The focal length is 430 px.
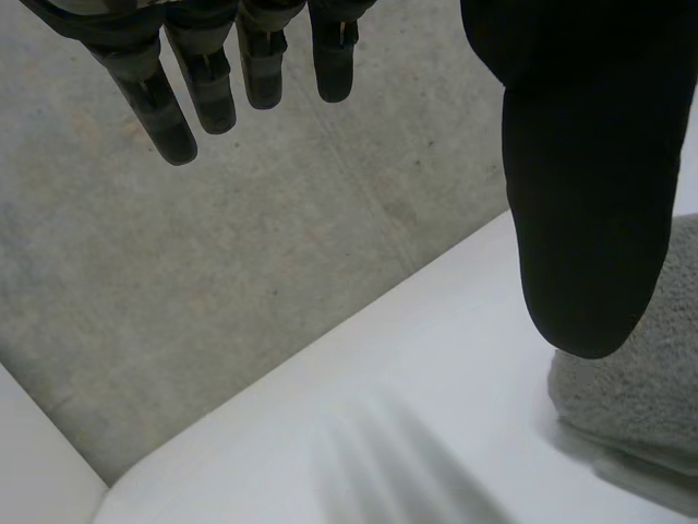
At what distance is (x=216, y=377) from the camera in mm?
620

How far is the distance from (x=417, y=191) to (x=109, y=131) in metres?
0.420

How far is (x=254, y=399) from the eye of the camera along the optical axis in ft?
1.867

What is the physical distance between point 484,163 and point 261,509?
549mm

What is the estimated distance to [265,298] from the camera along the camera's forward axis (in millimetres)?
615

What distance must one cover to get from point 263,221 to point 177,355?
225 mm

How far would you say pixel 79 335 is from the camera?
1.863ft

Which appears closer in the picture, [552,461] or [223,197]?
[552,461]

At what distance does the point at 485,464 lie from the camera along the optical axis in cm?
28.2

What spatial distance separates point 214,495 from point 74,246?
35.8 cm

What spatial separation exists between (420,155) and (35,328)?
0.577 metres

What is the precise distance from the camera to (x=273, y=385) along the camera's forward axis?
22.70 inches

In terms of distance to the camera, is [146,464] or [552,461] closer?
[552,461]

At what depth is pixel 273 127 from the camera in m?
0.578

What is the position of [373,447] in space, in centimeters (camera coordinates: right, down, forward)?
(2.0, 15.1, 35.6)

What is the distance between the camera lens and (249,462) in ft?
1.450

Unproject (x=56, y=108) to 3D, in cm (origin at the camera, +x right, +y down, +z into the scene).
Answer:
(-35.8, -19.1, 51.7)

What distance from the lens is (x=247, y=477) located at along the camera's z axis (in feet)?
1.369

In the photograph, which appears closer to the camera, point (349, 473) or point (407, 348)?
point (349, 473)

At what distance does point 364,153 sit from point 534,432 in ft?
1.444

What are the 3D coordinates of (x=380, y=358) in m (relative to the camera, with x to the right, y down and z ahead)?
(0.034, 0.106, 0.490)
